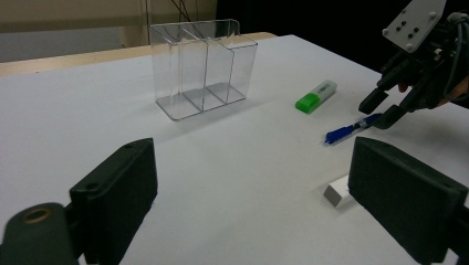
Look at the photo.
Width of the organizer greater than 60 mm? yep
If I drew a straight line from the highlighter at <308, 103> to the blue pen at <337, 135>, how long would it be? 73 mm
